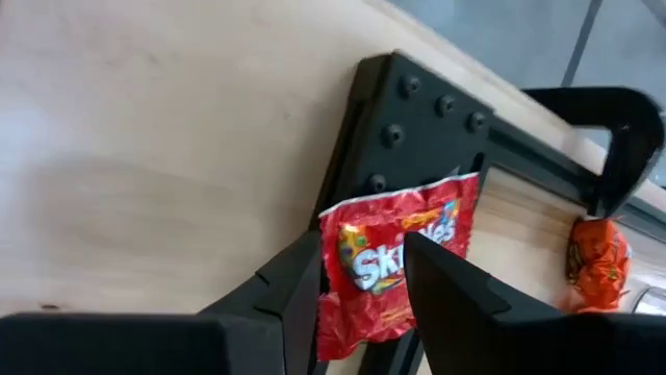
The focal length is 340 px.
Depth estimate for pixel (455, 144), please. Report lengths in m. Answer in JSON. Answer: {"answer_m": 0.147}
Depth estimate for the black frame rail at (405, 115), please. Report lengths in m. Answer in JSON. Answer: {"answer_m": 0.133}
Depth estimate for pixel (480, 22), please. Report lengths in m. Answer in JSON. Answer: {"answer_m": 1.287}
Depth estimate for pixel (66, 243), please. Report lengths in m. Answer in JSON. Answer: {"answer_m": 0.110}
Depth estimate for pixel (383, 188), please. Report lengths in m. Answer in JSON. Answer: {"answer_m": 0.132}
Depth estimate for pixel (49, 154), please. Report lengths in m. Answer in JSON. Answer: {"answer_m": 0.104}
